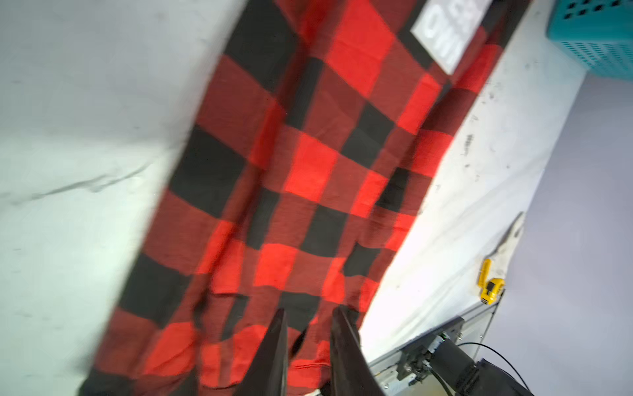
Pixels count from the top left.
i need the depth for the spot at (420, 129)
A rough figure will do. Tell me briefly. I'd say 0.19 meters.
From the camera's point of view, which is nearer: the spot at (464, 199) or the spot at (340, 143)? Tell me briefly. The spot at (340, 143), it seems.
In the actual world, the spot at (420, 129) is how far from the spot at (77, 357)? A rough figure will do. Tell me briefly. I get 0.29 meters.
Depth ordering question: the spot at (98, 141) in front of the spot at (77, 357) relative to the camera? yes
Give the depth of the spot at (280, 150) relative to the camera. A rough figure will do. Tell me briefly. Estimated at 0.14 meters.
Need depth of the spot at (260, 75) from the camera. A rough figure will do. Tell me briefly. The spot at (260, 75) sits about 0.13 meters away.
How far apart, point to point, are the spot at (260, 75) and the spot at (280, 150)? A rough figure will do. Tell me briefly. They're about 0.04 meters apart.
